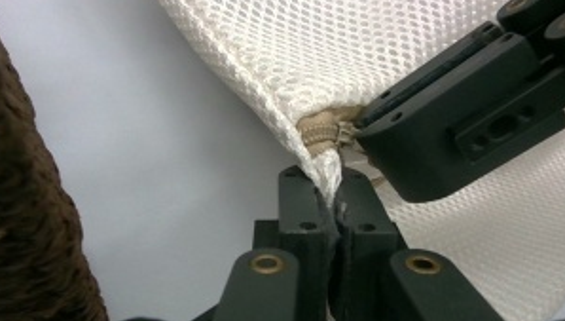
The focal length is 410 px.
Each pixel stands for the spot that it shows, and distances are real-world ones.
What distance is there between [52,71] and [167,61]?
2.03 inches

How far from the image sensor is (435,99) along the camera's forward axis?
0.239ft

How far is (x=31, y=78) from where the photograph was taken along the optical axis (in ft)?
0.57

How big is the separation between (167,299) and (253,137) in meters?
0.08

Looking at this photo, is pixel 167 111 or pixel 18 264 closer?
pixel 18 264

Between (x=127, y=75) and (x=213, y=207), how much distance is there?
81 millimetres

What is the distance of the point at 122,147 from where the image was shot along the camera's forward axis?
16.4cm

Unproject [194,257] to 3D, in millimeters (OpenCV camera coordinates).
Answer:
(-31, 34, 143)

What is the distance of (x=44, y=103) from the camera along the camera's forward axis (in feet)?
0.55

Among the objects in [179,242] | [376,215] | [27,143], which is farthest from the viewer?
[179,242]

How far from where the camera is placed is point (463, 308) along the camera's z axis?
0.190 ft

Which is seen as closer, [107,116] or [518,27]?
[518,27]

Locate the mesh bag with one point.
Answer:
[340, 29]

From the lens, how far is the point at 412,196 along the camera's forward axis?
3.36 inches

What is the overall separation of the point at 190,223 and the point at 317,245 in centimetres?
8.3

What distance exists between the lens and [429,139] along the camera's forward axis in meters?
0.08

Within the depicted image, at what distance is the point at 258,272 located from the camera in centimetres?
6.9

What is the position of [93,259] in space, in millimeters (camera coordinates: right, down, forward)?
(-61, 32, 133)
